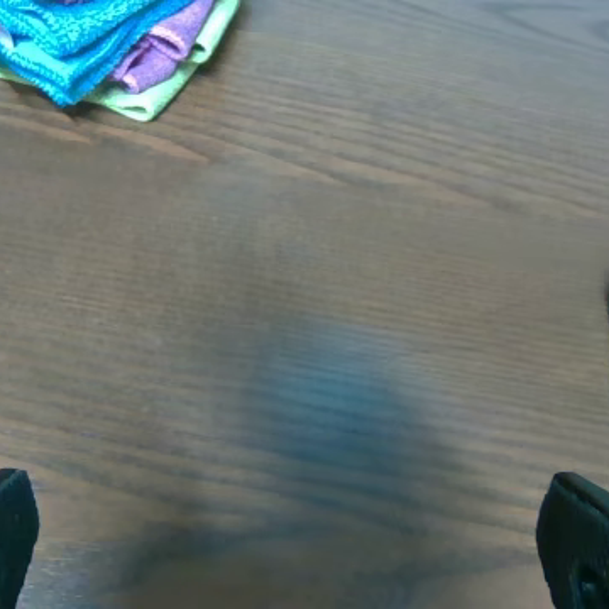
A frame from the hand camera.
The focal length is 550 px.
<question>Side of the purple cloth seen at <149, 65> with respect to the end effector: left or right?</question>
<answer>left</answer>
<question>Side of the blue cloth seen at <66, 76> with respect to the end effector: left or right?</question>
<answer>left</answer>
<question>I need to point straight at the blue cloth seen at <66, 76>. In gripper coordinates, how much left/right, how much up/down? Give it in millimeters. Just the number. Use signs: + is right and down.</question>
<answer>-103, -56</answer>
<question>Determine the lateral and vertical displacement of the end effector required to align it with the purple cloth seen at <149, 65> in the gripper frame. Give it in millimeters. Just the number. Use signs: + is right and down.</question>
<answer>-72, -59</answer>
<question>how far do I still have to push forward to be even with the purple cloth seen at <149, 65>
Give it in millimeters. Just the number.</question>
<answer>251</answer>
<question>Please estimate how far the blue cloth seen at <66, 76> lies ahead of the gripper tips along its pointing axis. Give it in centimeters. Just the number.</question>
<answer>21.1</answer>
